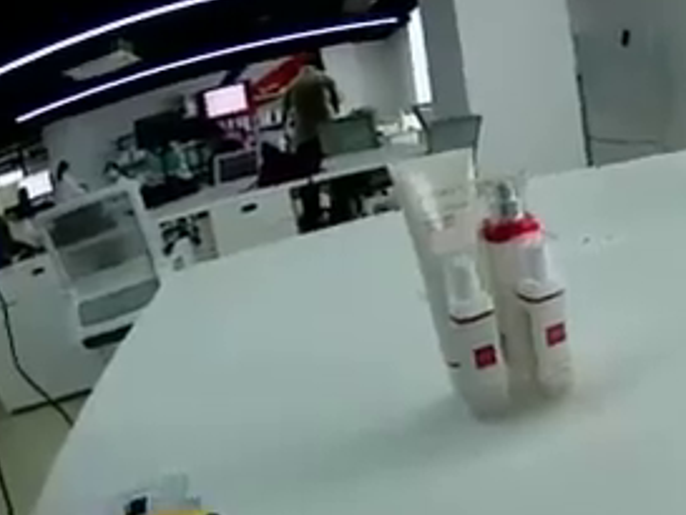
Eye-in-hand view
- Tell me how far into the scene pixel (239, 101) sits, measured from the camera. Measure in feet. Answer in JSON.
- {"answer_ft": 16.7}
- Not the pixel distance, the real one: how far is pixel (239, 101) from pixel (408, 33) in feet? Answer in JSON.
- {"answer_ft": 5.9}
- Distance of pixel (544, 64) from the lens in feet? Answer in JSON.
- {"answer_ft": 8.9}
